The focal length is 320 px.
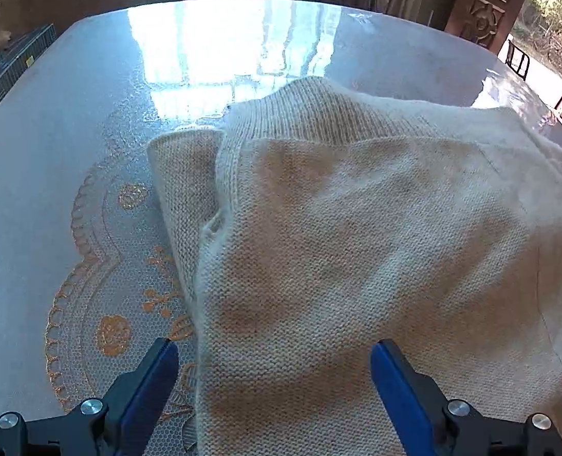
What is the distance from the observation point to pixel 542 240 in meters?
0.18

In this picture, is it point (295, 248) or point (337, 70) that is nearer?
point (295, 248)

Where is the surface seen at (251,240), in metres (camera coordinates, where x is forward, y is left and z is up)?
(0.159, 0.015, -0.006)

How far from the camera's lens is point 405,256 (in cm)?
16.3

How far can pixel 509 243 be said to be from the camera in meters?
0.17

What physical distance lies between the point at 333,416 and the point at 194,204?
0.464 ft

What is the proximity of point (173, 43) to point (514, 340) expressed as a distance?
1.636 feet

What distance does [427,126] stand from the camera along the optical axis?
0.24 m

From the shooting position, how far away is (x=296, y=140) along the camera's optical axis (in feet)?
0.68

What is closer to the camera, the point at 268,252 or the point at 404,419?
the point at 404,419

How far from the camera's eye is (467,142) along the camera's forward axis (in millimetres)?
240

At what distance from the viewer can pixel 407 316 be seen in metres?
0.15

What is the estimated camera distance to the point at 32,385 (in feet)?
0.44

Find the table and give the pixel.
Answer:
(36,175)

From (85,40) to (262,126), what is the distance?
0.45 m

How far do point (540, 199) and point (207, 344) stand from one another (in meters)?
0.28

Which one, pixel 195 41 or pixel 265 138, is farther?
pixel 195 41

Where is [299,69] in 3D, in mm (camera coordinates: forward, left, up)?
(350, -24, 193)
